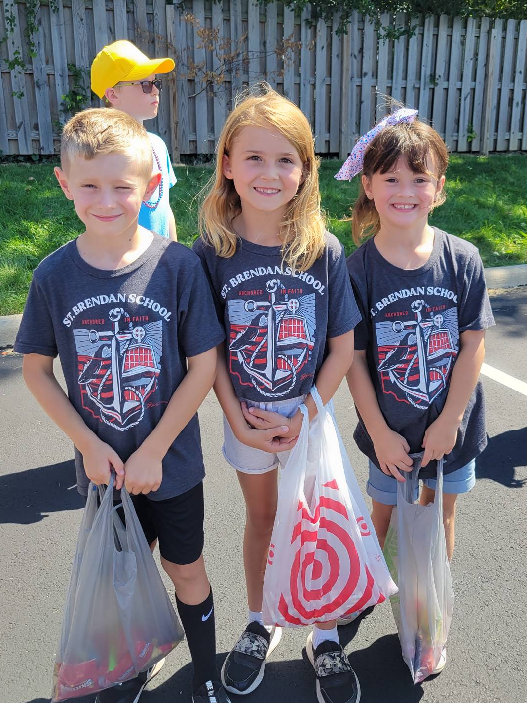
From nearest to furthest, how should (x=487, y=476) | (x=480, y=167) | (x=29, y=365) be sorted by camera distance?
1. (x=29, y=365)
2. (x=487, y=476)
3. (x=480, y=167)

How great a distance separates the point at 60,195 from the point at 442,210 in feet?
13.5

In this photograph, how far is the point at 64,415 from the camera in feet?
5.94

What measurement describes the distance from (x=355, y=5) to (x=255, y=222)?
321 inches

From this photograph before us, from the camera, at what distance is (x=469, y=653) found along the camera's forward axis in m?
2.21

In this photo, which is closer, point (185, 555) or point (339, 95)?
point (185, 555)

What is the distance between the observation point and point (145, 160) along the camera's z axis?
182cm

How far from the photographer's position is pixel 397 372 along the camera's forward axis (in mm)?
2023

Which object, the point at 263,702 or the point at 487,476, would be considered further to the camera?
the point at 487,476

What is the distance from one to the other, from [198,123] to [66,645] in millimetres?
7578

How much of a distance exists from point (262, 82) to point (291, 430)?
111 cm

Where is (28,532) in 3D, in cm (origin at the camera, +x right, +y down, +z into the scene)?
(-98, 75, 284)

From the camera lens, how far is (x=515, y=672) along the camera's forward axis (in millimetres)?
2131

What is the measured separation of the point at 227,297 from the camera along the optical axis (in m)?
1.91

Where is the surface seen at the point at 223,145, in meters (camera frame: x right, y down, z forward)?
(-0.12, -0.61, 1.95)

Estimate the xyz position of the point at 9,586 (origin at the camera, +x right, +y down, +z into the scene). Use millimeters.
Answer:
(-939, 868, 2544)

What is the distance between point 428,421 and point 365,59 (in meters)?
8.39

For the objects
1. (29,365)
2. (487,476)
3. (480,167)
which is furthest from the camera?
(480,167)

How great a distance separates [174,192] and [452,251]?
18.6ft

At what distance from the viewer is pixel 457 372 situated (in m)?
2.01

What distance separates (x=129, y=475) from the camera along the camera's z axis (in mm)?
1806

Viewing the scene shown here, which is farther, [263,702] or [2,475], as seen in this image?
[2,475]

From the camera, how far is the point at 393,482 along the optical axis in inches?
85.4
